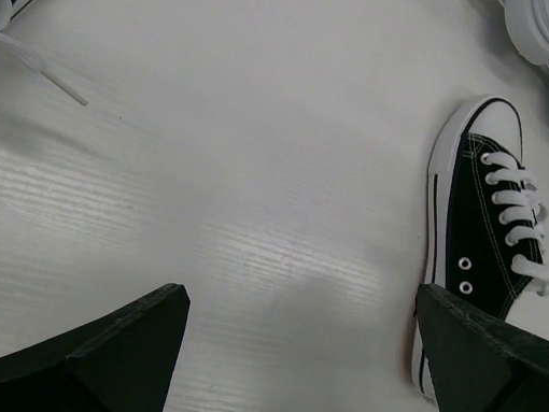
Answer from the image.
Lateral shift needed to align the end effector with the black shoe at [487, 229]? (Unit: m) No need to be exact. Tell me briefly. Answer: 0.13m right or so.
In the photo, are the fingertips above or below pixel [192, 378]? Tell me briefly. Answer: In the photo, the fingertips are above pixel [192, 378].
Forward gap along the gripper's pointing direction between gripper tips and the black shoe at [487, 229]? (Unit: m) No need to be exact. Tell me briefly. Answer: 0.12m.
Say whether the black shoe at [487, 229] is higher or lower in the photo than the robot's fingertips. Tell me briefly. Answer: In the photo, the black shoe at [487, 229] appears higher than the robot's fingertips.
